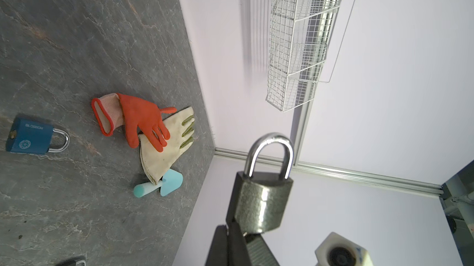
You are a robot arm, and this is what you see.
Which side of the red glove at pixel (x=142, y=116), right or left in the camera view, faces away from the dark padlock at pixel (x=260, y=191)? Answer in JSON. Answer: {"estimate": "left"}
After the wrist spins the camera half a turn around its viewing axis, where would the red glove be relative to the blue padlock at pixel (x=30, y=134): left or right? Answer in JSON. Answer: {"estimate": "left"}
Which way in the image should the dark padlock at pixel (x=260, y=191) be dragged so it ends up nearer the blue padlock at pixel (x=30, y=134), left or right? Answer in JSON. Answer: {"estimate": "left"}
